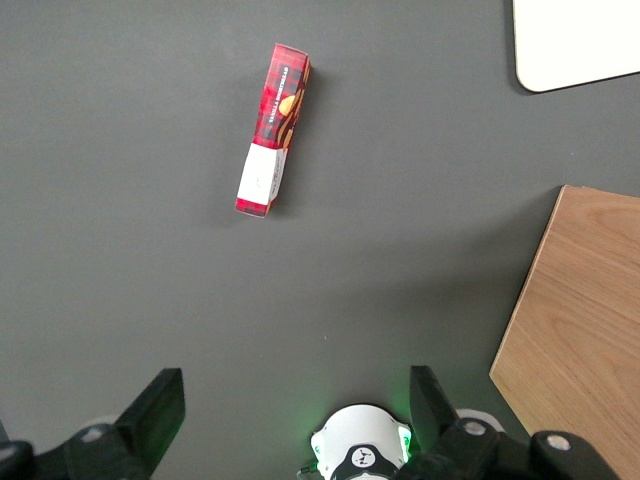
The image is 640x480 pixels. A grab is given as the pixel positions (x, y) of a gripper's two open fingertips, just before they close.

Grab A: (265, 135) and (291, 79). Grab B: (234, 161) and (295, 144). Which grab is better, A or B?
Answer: B

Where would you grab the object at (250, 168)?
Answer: [[250, 128], [292, 141]]

